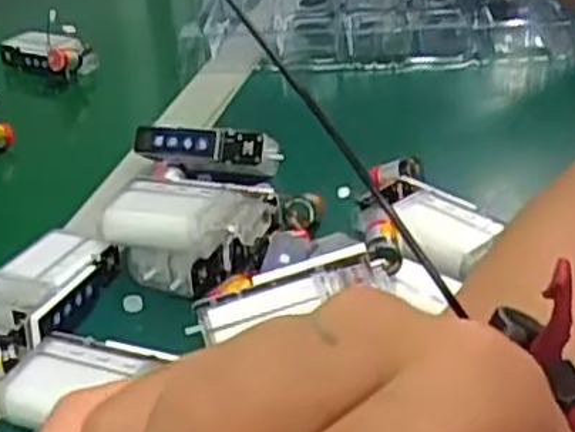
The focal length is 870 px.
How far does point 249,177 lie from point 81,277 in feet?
0.451

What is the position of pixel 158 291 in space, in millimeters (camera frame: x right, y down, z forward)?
(-61, 36, 413)

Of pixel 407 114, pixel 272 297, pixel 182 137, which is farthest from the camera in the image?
pixel 407 114

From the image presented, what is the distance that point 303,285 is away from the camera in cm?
35.1

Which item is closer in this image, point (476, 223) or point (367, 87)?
point (476, 223)

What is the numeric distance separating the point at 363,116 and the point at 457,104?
0.222 feet

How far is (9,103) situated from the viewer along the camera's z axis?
2.360ft

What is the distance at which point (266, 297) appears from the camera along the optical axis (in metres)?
0.349

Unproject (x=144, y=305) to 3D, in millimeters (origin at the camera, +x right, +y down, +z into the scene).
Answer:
(-68, 42, 409)

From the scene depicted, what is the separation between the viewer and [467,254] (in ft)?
1.291

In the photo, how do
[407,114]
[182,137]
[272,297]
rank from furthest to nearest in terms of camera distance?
[407,114] → [182,137] → [272,297]

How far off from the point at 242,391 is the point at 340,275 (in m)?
0.225

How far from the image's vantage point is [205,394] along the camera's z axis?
12.8cm

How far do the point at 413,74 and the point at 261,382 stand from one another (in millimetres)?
521

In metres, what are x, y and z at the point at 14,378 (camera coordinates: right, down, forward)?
(-0.107, 0.064, 0.338)

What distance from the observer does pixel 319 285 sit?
35.1 cm

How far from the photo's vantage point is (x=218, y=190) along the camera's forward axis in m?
0.409

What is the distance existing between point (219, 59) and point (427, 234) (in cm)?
29.4

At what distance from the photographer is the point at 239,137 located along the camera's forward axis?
0.476 meters

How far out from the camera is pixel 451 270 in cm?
39.0

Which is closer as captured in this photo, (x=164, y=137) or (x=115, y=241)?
(x=115, y=241)

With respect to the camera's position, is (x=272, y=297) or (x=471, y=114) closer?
(x=272, y=297)

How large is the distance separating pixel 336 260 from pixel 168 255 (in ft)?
0.287
